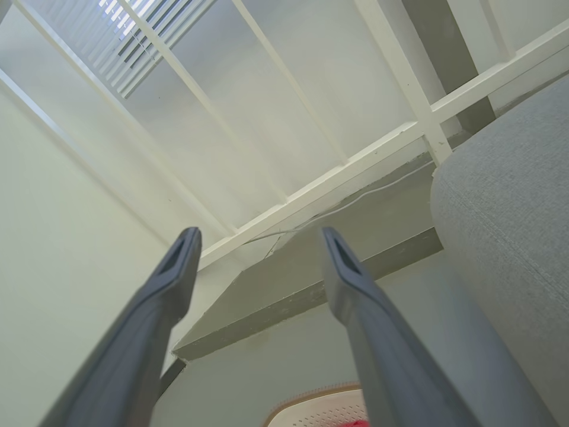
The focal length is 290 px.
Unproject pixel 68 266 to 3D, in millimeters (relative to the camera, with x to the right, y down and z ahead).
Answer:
(-630, 157, 770)

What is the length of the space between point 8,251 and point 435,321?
3.445 feet

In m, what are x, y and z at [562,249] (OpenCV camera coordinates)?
(0.212, 0.028, 0.240)

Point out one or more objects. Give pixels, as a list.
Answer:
- laundry basket (319, 405)

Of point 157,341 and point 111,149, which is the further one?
point 111,149

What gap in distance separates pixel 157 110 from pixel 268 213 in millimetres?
519

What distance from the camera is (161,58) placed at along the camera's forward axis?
2.581 ft

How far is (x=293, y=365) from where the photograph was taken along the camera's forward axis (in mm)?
714

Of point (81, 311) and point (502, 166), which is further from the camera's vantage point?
point (81, 311)

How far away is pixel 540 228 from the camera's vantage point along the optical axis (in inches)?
10.37

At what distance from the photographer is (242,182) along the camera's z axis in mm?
1055

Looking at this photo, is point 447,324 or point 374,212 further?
point 374,212

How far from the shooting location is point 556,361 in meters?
0.233

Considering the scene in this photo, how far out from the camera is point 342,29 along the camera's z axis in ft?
2.719

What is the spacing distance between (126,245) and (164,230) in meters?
0.125

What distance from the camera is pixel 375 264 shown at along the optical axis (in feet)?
2.426

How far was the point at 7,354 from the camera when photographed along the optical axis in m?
0.680

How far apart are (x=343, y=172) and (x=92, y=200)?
28.85 inches
